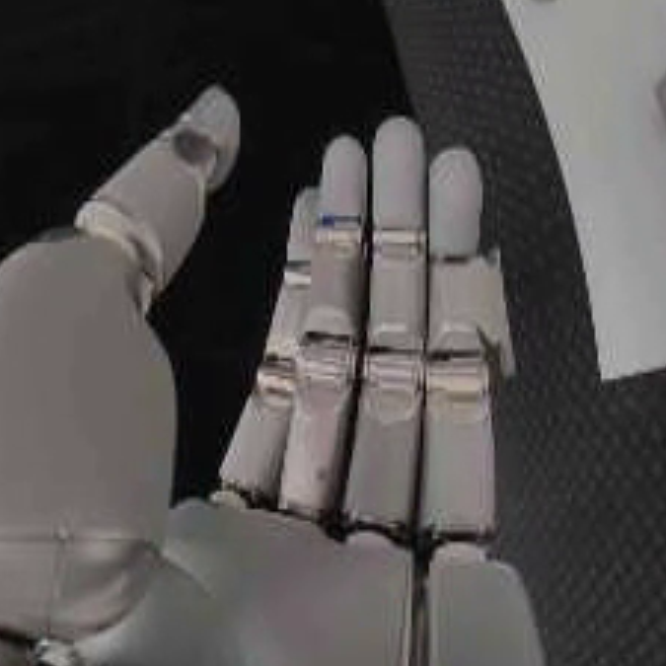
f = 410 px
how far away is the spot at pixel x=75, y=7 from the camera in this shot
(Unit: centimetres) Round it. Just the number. 68
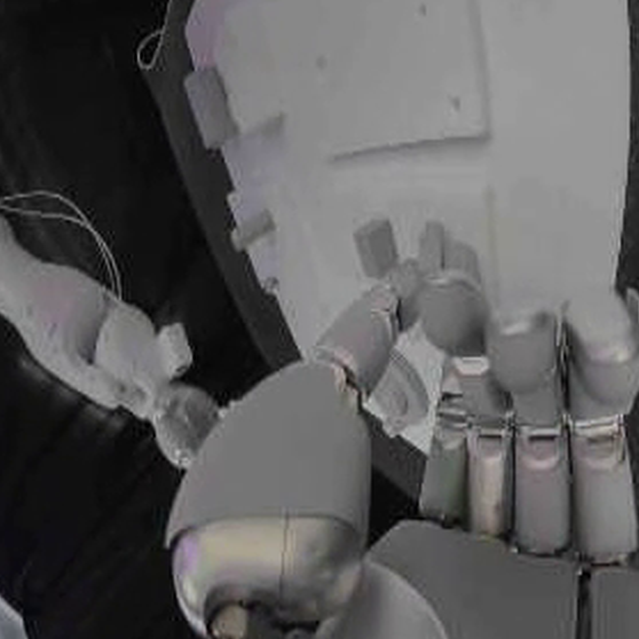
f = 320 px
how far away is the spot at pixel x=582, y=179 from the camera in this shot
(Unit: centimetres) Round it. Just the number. 7
